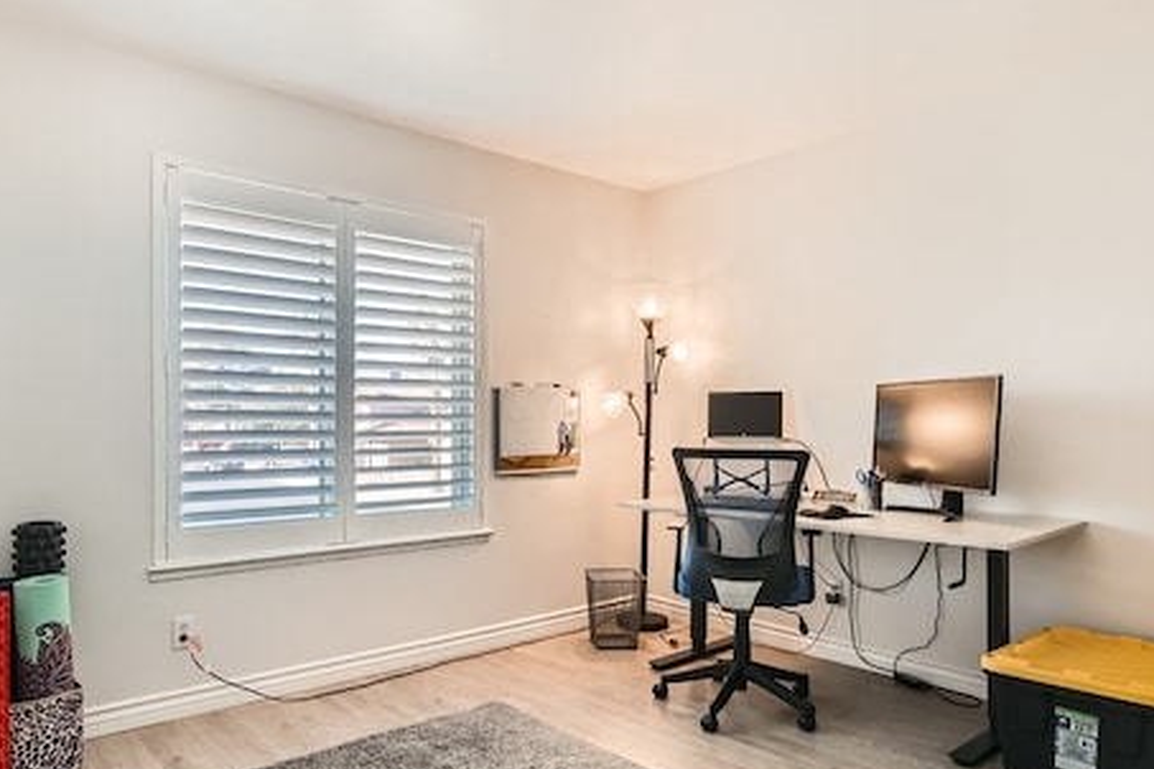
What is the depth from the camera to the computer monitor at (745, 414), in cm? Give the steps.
Opposite edges: (706, 415), (784, 415)
Actual span across the view ≈ 39.6 cm
Apparent span = 784 - 706 = 78 px
Focal length ≈ 800 px
Distance from the camera = focal length * actual span / apparent span = 800 * 39.6 / 78 = 406.2 cm
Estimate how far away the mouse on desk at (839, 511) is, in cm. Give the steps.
Opposite edges: (800, 513), (869, 513)
Actual span across the view ≈ 28.3 cm
Apparent span = 869 - 800 = 69 px
Distance from the camera = focal length * actual span / apparent span = 800 * 28.3 / 69 = 328.1 cm
